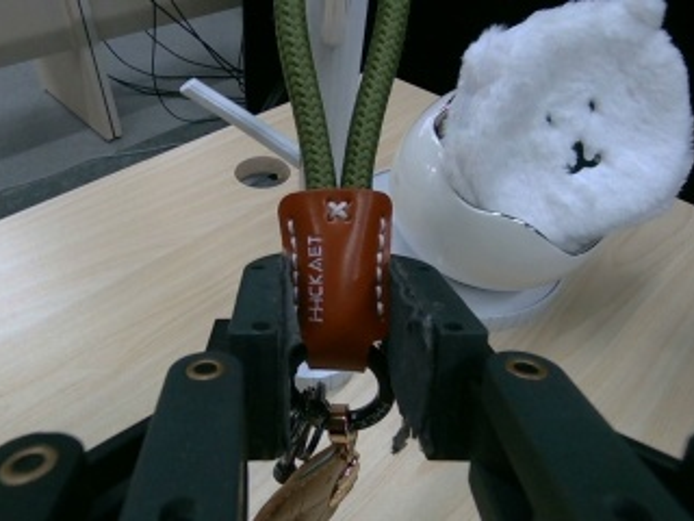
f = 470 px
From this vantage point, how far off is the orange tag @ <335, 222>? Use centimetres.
9.3 centimetres
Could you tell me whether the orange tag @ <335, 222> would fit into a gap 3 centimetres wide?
Yes
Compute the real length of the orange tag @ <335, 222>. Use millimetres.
36 millimetres
